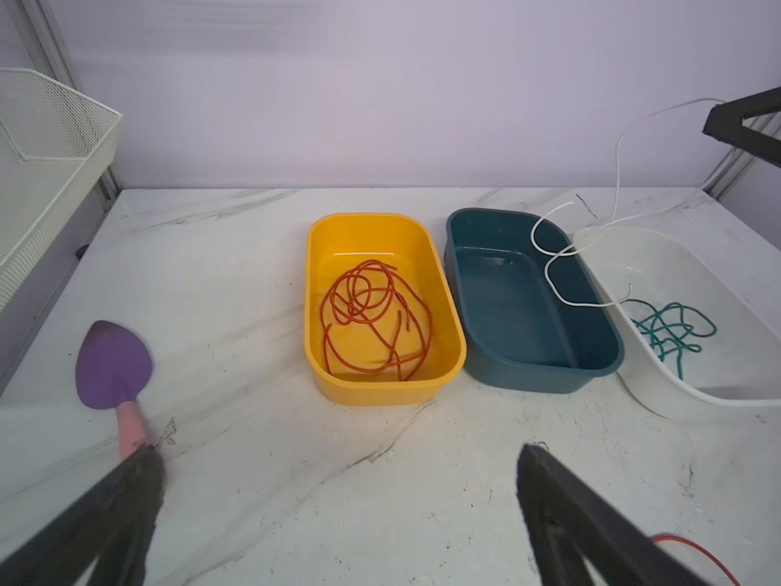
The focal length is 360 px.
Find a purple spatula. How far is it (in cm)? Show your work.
Position in the image: (113, 361)
Endpoints: (76, 386), (139, 392)
Apparent size = √((139 − 76)² + (392 − 386)²) = 63 px
Actual size ≈ 6.4 cm
Depth = focal length × actual size / apparent size = 360 × 6.4 / 63 = 36.6 cm
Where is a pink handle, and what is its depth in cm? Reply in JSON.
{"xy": [130, 422], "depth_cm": 33.6}
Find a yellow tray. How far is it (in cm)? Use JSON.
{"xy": [347, 238], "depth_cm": 51.0}
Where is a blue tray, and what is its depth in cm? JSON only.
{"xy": [543, 346], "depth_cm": 43.5}
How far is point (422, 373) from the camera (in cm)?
39.9
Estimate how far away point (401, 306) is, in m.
0.47
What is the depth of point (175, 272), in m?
0.49
